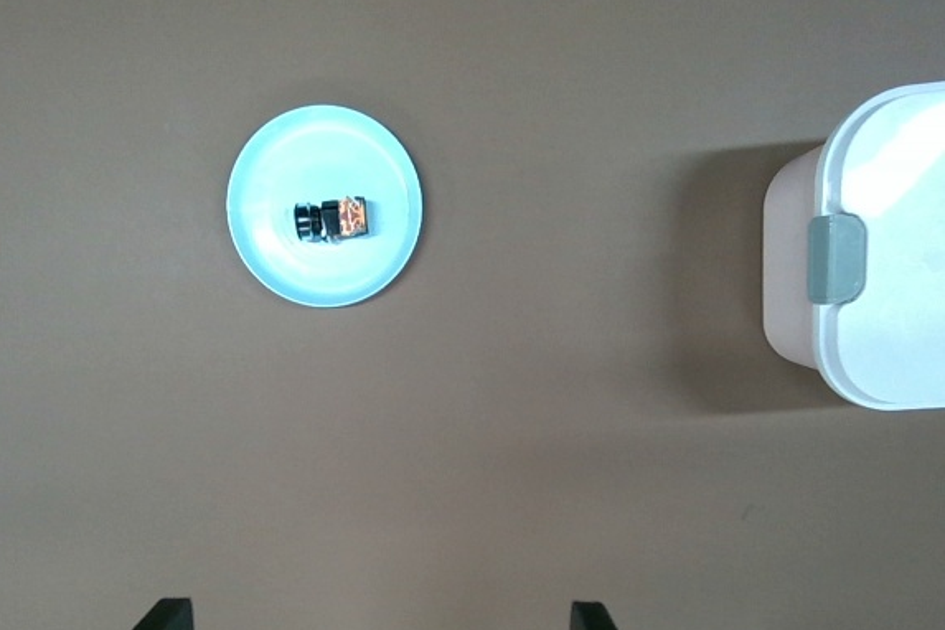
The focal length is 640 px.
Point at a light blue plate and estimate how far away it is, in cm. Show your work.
Pixel: (324, 152)
Endpoints: (324, 106), (324, 305)
Size in pixels = 305 - 106 = 199 px
Real size ≈ 18.5 cm
Distance = focal length · real size / size in pixels = 640 · 18.5 / 199 = 59.5 cm
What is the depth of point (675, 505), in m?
0.663
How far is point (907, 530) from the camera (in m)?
0.664
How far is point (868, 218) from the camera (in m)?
0.467
